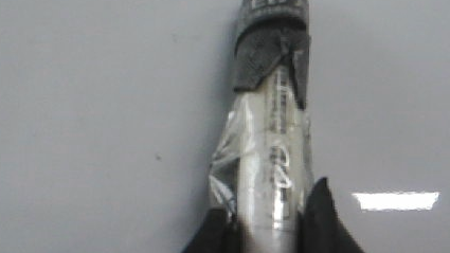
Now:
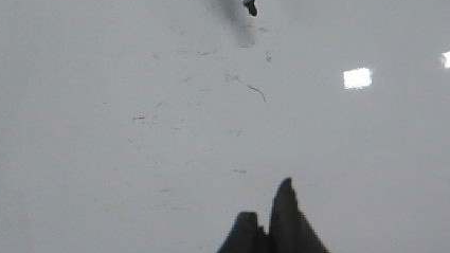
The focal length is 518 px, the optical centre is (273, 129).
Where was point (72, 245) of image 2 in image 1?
out of view
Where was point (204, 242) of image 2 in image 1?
out of view
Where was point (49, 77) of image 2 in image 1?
out of view
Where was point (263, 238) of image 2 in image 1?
on the gripper
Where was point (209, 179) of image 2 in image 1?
out of view
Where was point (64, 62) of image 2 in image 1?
out of view
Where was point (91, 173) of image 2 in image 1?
out of view
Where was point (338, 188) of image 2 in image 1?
out of view
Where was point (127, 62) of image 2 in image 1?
out of view
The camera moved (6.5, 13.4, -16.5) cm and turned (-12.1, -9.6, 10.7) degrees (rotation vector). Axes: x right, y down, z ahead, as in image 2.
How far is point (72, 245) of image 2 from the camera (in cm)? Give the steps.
Match in image 1: out of view, so can't triangulate
Depth by eye ≈ 32.5 cm
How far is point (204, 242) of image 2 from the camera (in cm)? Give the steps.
Match in image 1: out of view, so can't triangulate
Depth by eye ≈ 31.9 cm
